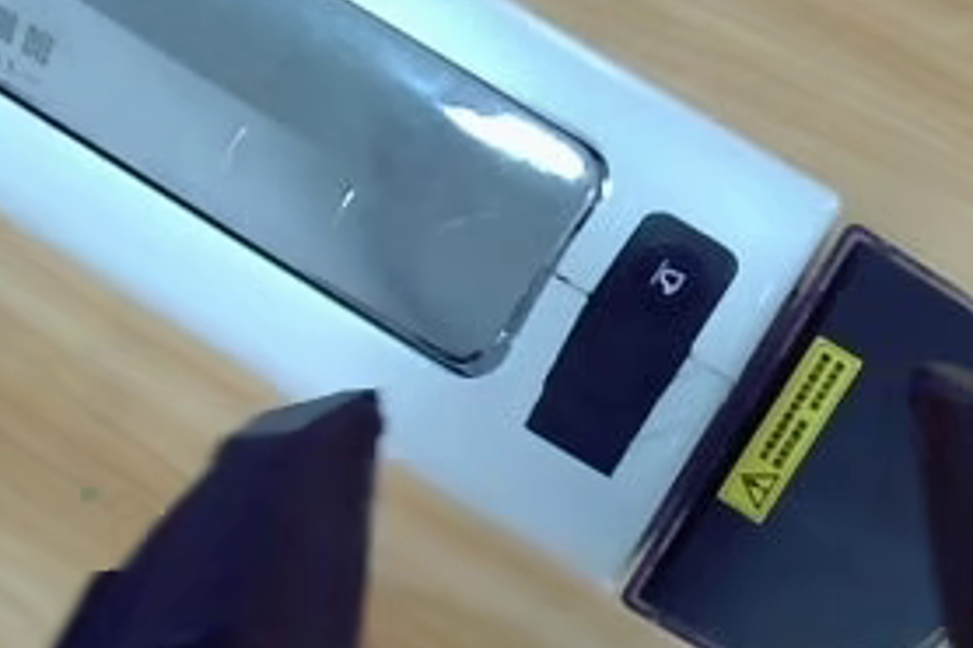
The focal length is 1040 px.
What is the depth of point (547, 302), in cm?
19.4
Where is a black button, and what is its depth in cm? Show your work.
Pixel: (638, 324)
Edge pixels: (564, 450), (695, 231)
Size in pixels = sqrt((695 - 564)^2 + (450 - 231)^2) = 255 px
Real size ≈ 4.8 cm
Depth = focal length * real size / size in pixels = 1040 * 4.8 / 255 = 19.6 cm
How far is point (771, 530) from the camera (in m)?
0.243
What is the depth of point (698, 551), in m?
0.244
